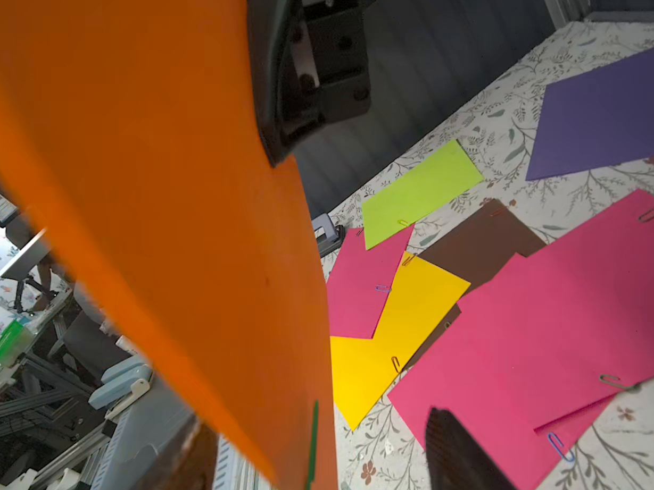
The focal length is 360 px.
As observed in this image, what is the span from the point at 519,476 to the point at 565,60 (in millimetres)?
598

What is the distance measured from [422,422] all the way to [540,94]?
512 mm

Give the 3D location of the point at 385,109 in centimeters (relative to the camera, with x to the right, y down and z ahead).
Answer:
(12.5, -27.4, 76.1)

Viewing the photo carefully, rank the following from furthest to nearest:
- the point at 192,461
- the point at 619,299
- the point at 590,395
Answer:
the point at 619,299 > the point at 590,395 > the point at 192,461

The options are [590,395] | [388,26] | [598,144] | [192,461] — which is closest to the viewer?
[192,461]

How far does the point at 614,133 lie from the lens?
1.395ft

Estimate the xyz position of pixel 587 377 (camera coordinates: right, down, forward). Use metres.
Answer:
(0.208, 0.098, 0.292)

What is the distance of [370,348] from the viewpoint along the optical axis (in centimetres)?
46.8

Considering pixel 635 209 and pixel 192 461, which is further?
pixel 635 209

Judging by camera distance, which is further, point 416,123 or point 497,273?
point 416,123

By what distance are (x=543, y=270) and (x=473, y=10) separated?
21.47 inches

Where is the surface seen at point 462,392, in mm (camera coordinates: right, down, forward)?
(129, 131, 351)

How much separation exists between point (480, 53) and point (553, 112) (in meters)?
0.269

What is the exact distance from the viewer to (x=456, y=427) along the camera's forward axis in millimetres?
85

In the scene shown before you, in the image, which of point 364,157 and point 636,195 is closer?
point 636,195

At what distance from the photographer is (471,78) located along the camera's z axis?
74.0cm

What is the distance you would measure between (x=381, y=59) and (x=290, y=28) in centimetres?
64.9

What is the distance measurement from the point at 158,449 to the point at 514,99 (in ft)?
2.781

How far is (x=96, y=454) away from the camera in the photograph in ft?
2.649

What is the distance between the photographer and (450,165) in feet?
2.003

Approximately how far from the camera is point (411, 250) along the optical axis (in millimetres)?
539

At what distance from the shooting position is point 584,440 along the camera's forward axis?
27.2 cm

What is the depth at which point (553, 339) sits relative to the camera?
12.85 inches
